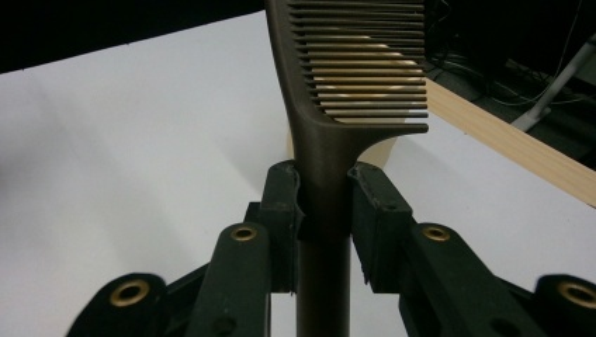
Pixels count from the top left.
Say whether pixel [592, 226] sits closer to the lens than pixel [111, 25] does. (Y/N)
Y
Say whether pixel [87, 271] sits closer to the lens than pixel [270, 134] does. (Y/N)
Y
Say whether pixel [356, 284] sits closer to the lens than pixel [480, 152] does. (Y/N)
Y
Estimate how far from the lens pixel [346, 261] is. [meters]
Roughly 0.097 meters
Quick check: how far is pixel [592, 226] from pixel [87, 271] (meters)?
Roughly 0.427 meters
